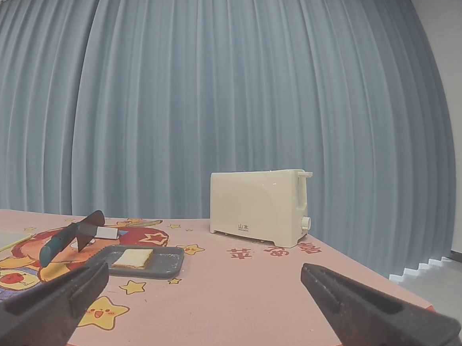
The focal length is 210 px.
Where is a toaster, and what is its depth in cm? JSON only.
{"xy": [263, 206], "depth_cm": 42.9}
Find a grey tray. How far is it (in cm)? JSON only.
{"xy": [165, 263], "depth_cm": 33.2}
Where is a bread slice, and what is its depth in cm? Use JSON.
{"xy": [133, 258], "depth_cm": 32.5}
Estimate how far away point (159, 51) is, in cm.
126.1
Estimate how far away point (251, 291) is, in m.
0.244
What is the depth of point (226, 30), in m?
1.270
